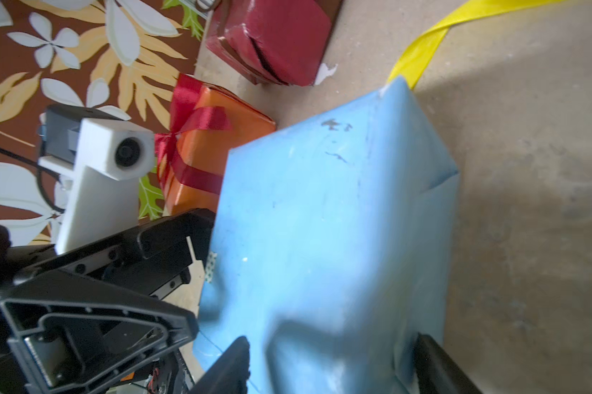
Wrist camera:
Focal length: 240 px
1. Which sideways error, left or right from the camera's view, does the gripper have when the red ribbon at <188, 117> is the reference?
right
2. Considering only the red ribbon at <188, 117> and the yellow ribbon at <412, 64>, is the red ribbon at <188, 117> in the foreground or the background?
the background
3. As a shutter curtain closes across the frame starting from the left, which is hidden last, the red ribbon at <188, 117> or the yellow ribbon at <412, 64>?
the yellow ribbon
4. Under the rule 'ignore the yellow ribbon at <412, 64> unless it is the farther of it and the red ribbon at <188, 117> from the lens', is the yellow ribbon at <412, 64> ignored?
yes
